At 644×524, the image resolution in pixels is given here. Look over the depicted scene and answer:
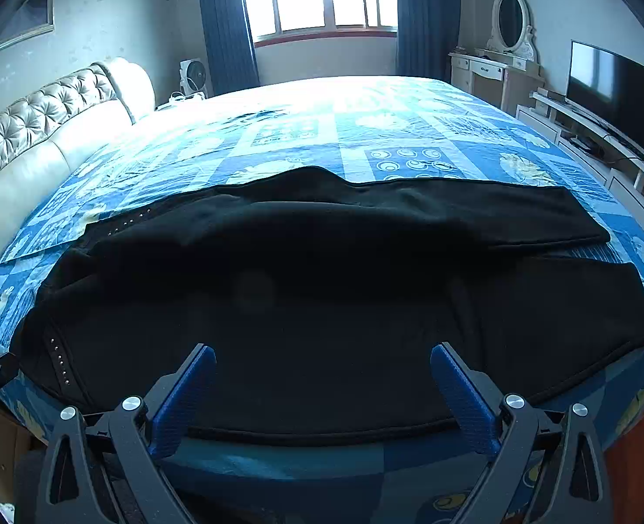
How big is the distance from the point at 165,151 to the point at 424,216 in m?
0.714

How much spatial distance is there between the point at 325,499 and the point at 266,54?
339.1 centimetres

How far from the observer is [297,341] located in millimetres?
190

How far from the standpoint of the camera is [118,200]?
0.442 meters

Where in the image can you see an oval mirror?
(508, 26)

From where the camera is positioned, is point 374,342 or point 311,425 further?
point 374,342

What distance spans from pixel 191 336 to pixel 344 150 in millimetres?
386

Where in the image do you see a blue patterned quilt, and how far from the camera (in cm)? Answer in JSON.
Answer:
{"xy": [364, 131], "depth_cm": 51.3}

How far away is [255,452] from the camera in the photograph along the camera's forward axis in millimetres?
136

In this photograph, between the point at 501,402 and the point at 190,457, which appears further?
the point at 190,457

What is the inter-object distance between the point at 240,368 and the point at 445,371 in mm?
142

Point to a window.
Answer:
(321, 5)

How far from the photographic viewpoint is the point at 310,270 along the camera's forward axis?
233mm

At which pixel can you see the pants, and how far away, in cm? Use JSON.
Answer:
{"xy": [321, 293], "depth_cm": 21.8}

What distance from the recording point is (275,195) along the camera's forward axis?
0.316 meters

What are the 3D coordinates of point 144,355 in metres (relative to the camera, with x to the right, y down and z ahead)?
(-0.153, 0.078, 0.183)

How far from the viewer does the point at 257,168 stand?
41.8 cm

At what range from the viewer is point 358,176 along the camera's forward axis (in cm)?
36.7

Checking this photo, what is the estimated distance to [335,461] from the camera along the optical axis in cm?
13.0

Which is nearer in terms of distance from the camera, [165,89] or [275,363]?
[275,363]

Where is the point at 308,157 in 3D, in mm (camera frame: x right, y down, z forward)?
(-23, -178, 432)

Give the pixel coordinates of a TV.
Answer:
[614,92]
